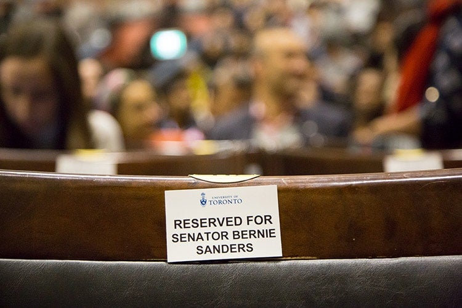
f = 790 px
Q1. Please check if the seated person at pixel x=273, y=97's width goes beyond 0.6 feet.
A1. Yes

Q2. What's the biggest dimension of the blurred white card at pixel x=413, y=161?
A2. 0.4 feet

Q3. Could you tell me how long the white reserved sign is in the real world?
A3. 0.5 feet

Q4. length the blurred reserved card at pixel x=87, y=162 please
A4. 0.4 feet

